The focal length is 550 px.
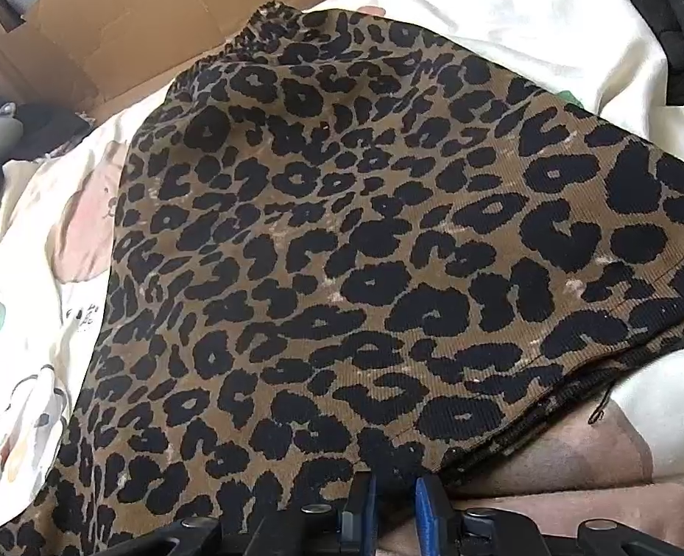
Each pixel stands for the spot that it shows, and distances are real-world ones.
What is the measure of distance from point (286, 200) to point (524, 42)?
0.17 m

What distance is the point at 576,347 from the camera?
0.507 ft

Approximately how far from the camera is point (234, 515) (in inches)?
6.66

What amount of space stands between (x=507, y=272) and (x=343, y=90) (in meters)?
0.17

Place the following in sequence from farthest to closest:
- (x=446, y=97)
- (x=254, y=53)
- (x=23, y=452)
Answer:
(x=254, y=53), (x=23, y=452), (x=446, y=97)

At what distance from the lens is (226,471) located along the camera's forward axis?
182mm

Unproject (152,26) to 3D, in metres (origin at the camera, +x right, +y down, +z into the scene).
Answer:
(-0.258, -0.341, 0.651)

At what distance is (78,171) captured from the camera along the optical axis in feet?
1.88

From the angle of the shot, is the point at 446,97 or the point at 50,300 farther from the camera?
the point at 50,300

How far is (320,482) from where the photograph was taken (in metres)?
0.16

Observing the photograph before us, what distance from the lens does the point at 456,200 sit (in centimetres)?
21.4

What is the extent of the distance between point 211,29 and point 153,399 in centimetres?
55.3

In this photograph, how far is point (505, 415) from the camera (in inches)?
5.91

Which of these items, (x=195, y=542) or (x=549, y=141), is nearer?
(x=195, y=542)

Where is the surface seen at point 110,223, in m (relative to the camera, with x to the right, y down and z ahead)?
(-0.194, -0.050, 0.429)

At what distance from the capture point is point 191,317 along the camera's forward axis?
0.24 metres

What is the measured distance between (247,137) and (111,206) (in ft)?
0.64

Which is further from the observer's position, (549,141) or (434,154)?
(434,154)

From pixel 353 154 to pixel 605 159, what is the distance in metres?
0.13

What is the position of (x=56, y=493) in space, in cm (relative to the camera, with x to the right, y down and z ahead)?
(-14.0, 9.6, 22.2)

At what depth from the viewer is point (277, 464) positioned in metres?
0.17

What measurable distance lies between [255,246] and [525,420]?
6.16 inches

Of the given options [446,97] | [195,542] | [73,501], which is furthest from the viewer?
[446,97]
